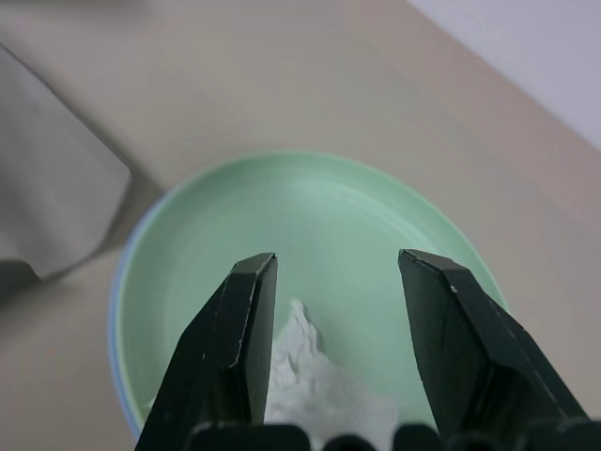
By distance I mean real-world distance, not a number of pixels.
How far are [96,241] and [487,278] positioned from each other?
226 millimetres

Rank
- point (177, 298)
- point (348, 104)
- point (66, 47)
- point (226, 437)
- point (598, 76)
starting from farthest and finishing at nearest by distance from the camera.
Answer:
point (598, 76) → point (348, 104) → point (66, 47) → point (177, 298) → point (226, 437)

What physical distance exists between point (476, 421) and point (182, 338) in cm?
5.7

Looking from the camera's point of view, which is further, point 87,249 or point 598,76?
point 598,76

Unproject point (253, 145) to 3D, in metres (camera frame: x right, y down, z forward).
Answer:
(-0.029, -0.057, 0.255)

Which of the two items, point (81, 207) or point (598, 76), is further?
point (598, 76)

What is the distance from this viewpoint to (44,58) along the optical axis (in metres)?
0.228

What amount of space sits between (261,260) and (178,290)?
93 millimetres

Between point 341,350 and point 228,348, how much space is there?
0.138m

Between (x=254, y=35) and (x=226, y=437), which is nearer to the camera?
(x=226, y=437)

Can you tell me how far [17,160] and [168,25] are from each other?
0.179 metres

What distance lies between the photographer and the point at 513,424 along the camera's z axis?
0.213 ft

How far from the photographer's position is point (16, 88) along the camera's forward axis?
206 millimetres

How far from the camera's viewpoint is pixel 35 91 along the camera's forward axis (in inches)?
8.17

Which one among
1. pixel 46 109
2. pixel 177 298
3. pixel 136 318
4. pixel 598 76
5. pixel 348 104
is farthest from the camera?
pixel 598 76

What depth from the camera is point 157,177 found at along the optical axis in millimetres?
211

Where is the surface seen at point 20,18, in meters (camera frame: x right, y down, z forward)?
(-0.182, -0.138, 0.241)

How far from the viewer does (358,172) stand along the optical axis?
0.241m

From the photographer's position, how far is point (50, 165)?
187 millimetres

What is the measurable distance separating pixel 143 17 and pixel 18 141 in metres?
0.164

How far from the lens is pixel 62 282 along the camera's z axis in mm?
162

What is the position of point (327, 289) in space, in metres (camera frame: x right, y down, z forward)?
(0.018, 0.036, 0.210)

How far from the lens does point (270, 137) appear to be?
26.6cm
